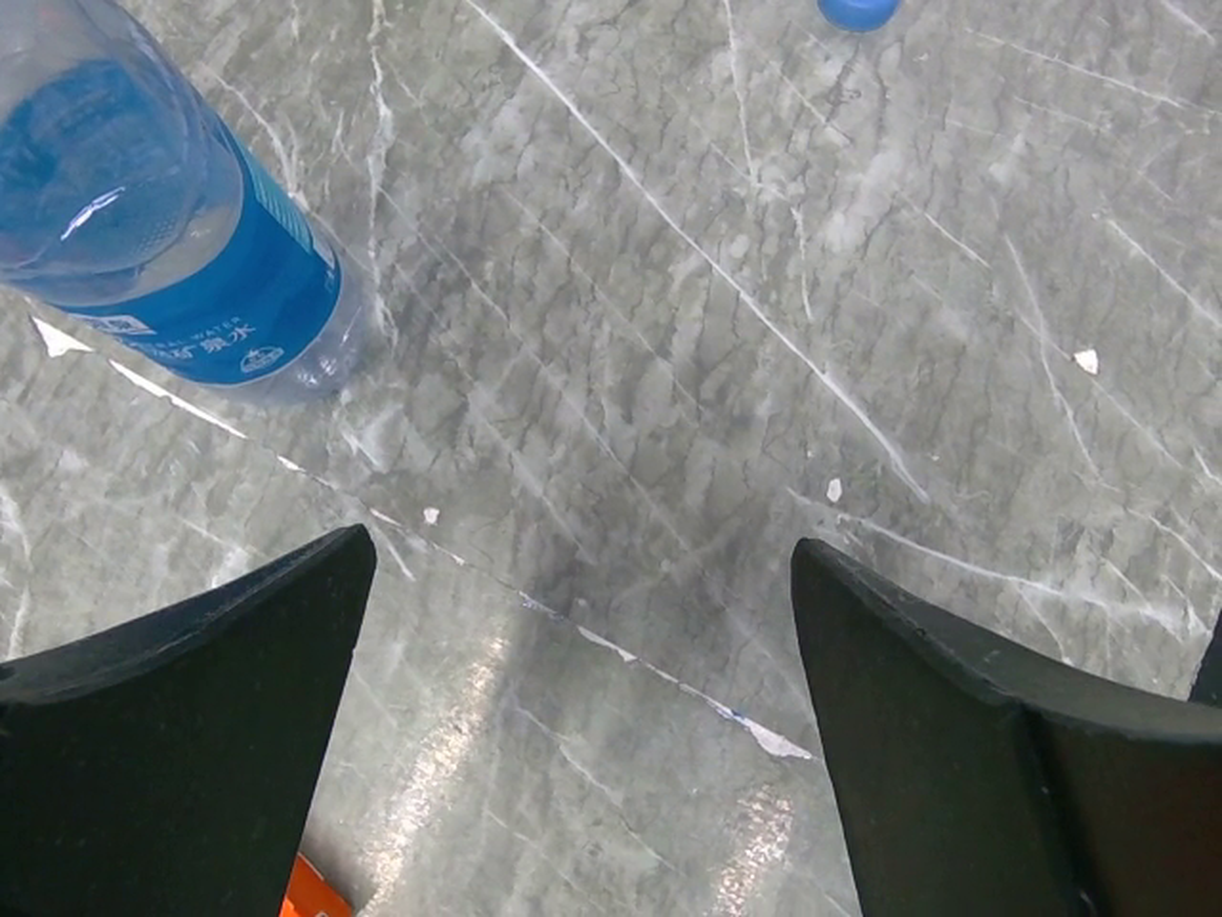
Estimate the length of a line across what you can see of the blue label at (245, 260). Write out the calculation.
True span: about 5.6 cm
Edges: (153, 358), (295, 208)
Apparent span = sqrt((295 - 153)^2 + (358 - 208)^2) = 207 px
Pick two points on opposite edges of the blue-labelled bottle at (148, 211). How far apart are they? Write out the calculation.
True span: about 5.5 cm
Edges: (47, 301), (234, 137)
Apparent span = sqrt((234 - 47)^2 + (301 - 137)^2) = 249 px
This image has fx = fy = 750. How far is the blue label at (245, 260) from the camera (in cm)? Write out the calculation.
Distance from the camera = focal length * true span / apparent span = 750 * 5.6 / 207 = 20.3 cm
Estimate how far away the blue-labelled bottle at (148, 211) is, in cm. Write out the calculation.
Distance from the camera = focal length * true span / apparent span = 750 * 5.5 / 249 = 16.6 cm
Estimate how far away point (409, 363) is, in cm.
27.6
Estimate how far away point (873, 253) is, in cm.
28.0
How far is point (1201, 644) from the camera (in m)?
0.249
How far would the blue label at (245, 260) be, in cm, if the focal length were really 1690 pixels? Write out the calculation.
Distance from the camera = focal length * true span / apparent span = 1690 * 5.6 / 207 = 45.7 cm
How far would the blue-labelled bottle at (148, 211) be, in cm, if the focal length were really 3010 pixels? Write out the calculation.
Distance from the camera = focal length * true span / apparent span = 3010 * 5.5 / 249 = 66.5 cm
